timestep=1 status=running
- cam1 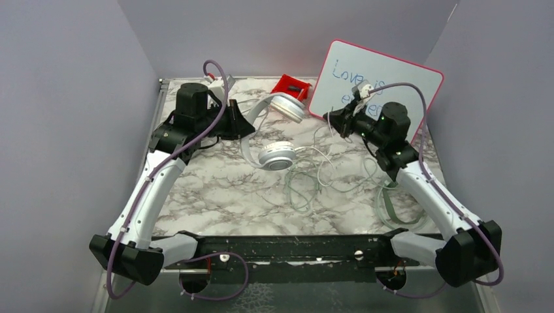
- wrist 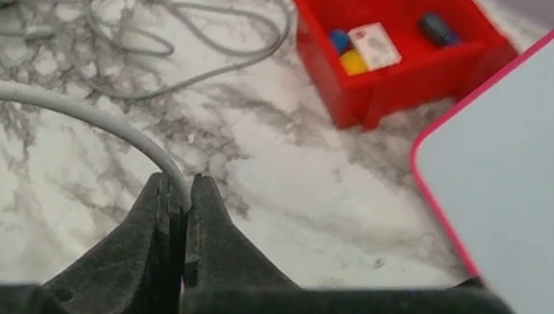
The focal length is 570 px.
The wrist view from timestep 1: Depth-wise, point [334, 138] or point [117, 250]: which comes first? Point [117, 250].
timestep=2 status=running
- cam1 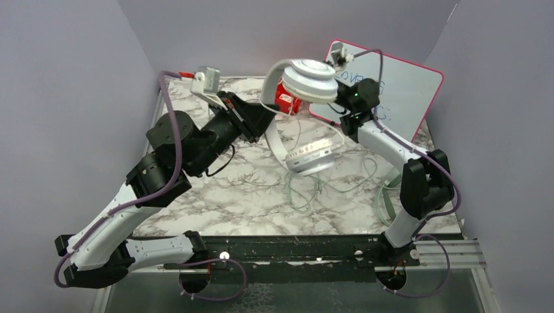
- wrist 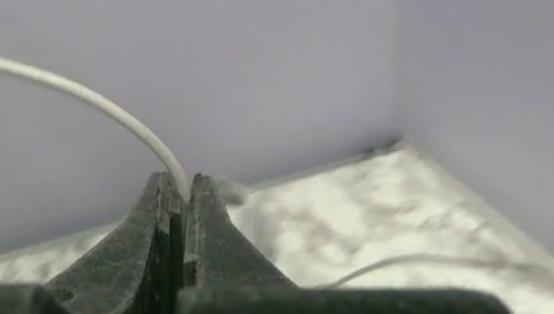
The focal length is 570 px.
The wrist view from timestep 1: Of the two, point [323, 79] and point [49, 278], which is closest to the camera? Point [49, 278].
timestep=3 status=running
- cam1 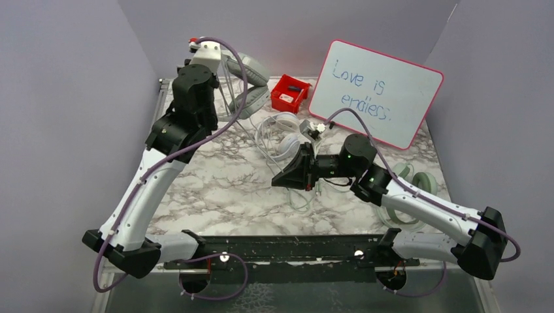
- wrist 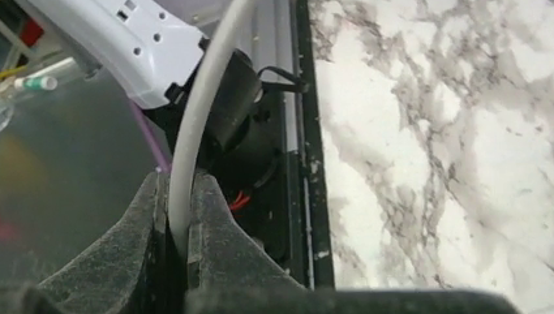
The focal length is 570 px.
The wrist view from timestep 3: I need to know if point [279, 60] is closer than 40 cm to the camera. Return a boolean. False
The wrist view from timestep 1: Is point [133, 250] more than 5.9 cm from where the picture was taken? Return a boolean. True
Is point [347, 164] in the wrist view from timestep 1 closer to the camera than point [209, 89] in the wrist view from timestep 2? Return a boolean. True
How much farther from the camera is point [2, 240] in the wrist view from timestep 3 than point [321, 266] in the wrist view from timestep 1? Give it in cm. 21.4 cm.
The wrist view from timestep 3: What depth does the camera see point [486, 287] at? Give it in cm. 40.0 cm.
